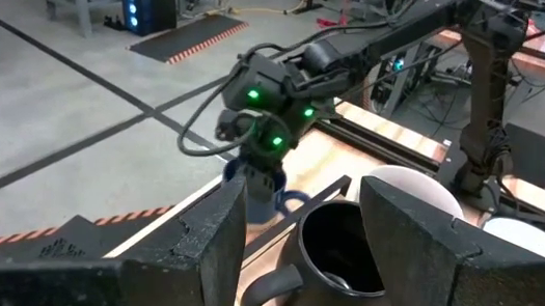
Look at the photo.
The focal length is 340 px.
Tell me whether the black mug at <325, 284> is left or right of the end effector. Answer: right
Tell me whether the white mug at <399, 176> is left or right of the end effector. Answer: right
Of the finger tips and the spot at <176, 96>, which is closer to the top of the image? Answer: the spot at <176, 96>
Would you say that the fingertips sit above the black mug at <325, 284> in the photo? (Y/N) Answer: Y
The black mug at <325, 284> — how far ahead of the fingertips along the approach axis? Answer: 8.2 cm
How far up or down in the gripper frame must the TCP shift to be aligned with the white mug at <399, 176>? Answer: down: 11.9 cm
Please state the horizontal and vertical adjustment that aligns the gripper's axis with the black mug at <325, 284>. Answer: right: 2.5 cm; down: 11.9 cm
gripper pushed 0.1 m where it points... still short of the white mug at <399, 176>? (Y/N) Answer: Y
